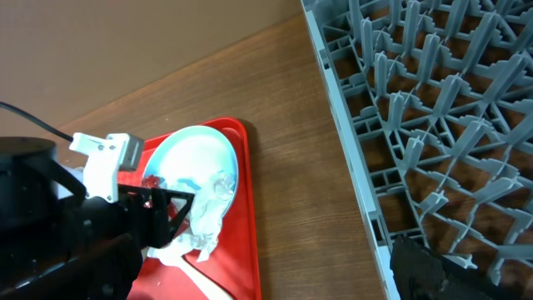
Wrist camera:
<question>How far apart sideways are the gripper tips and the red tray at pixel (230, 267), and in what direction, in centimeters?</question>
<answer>Something like 4.7 cm to the left.</answer>
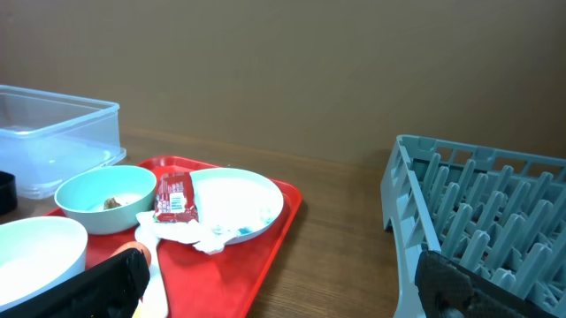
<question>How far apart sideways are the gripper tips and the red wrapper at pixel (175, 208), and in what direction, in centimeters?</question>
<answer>Something like 13.4 cm to the left.</answer>
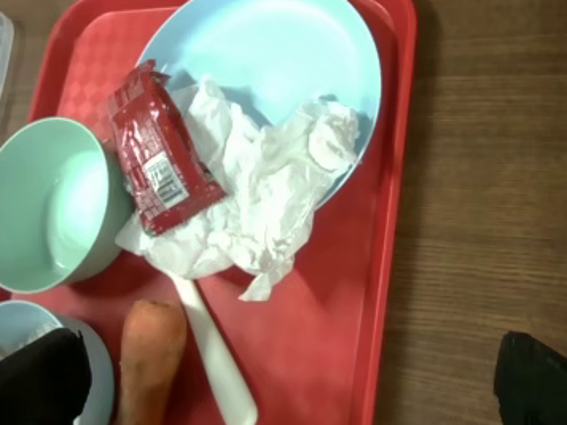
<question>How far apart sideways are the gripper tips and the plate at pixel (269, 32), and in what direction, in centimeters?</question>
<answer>Something like 1.5 cm to the left.</answer>
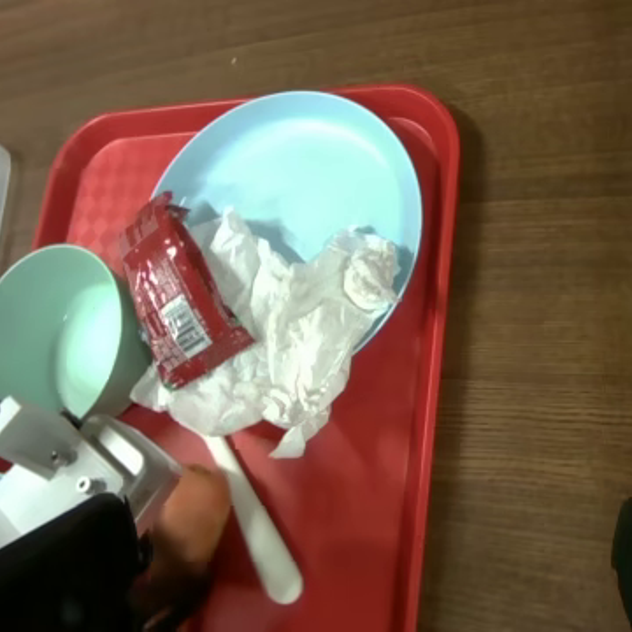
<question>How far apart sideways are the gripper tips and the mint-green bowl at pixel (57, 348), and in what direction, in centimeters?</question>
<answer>Something like 21.5 cm to the left.</answer>
